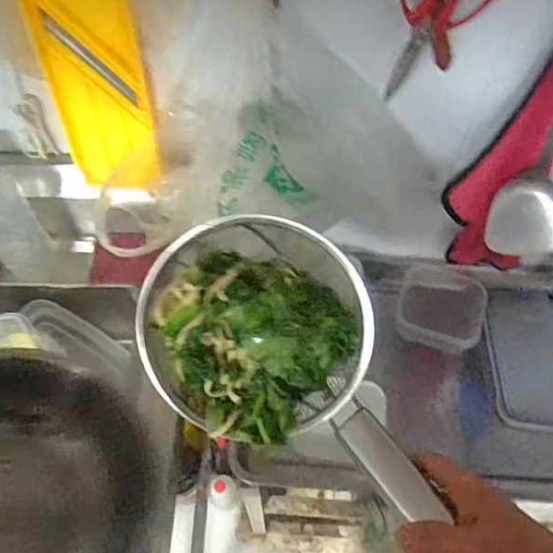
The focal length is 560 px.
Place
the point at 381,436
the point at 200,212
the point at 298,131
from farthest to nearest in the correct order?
the point at 200,212 > the point at 298,131 > the point at 381,436

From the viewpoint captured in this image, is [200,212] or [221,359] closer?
[221,359]

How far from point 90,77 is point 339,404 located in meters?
0.429

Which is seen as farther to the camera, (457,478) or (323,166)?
(323,166)

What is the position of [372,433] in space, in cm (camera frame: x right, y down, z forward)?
(8.1, 13.2, 47.1)

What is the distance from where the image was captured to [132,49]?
0.581 meters

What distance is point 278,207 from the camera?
2.263 feet

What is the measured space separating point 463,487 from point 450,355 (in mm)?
486

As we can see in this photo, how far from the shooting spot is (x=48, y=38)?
56.7 cm

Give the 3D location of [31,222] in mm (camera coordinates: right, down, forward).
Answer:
(-328, -72, 764)

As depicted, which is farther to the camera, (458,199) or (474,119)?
(458,199)

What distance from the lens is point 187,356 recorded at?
19.75 inches

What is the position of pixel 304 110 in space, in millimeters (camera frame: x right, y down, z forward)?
(30, -181, 602)

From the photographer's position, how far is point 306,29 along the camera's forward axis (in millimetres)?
548

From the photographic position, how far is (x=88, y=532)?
55.7 centimetres

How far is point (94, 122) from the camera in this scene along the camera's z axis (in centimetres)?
65.3

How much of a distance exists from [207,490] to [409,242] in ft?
2.512

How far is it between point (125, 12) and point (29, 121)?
0.239 m

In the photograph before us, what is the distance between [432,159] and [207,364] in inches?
16.55

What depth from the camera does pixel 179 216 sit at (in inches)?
27.45

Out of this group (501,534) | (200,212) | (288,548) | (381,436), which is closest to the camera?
(501,534)

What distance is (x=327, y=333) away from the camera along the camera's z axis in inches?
19.38

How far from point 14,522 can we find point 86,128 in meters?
0.421
